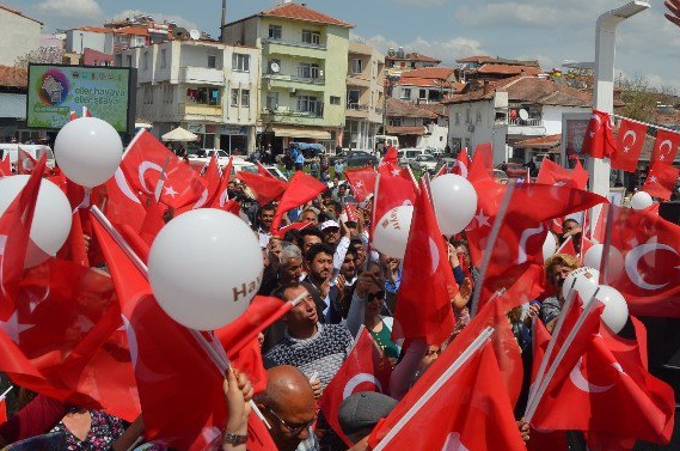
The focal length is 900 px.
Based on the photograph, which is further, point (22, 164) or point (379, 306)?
point (22, 164)

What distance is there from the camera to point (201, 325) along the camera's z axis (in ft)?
10.1

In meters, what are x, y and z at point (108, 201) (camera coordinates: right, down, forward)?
(-2.11, -0.23, 8.51)

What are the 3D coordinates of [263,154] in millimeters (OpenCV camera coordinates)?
(-5238, -4904, 63101)

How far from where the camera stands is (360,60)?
7912 cm

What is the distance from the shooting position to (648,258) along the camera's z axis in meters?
5.11

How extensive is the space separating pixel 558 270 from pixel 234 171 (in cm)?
1010

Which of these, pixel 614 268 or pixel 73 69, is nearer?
pixel 614 268

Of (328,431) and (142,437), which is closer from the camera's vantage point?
(142,437)

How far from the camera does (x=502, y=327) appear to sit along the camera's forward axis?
11.3 ft

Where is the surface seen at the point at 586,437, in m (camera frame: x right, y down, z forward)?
(1.28, 1.10, 4.68)

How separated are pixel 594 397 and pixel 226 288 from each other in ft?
7.01

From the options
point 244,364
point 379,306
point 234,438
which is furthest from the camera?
point 379,306

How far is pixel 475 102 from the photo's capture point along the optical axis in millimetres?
76750

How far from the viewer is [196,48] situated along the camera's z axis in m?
66.3

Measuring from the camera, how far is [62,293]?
3845 millimetres

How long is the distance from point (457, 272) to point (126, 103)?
39800mm

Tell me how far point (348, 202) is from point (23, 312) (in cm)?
1230

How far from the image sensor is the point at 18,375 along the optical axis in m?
3.32

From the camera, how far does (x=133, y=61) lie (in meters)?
73.5

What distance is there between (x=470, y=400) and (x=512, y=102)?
7195cm

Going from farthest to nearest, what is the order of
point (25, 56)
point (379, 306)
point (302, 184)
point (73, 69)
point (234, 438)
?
point (25, 56) → point (73, 69) → point (302, 184) → point (379, 306) → point (234, 438)

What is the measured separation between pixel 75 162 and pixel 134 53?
69.4 meters
